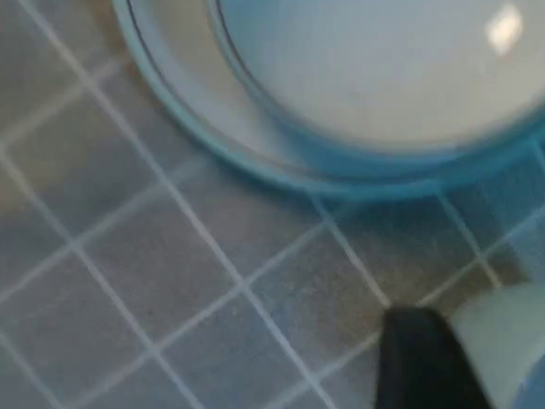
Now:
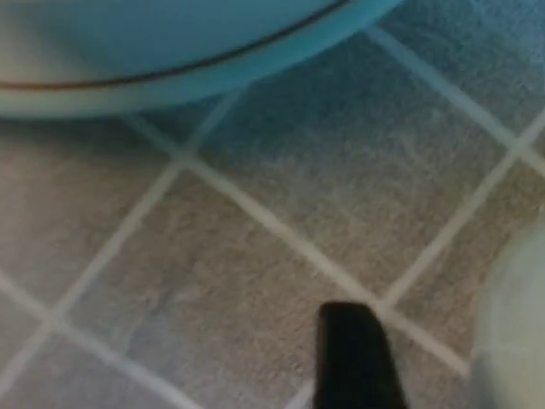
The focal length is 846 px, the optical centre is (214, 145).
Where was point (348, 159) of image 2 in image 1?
[404, 242]
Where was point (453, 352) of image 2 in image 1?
hidden
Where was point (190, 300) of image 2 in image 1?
[309, 292]
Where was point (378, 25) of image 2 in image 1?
[435, 183]
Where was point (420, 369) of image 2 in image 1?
hidden
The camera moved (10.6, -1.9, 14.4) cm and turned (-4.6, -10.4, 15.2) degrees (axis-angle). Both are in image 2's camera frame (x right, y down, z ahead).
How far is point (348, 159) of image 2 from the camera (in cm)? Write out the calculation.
In image 1: (404, 242)
Lens distortion: small
Corrected for the turn = (404, 242) rotated by (4.6, 10.4, -15.2) degrees = (583, 101)
Disparity in x = 583 - 348 = 235 px
Pixels from centre = 583 - 214 = 369 px
Depth = (focal length * move right - pixels from centre * move ahead) / disparity = (846 * 10.6 - 369 * 14.4) / 235 = (8967.6 - 5313.6) / 235 = 3654 / 235 = 15.5 cm
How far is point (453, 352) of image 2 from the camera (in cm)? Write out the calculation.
In image 1: hidden, so can't triangulate
Depth by eye: about 16.4 cm
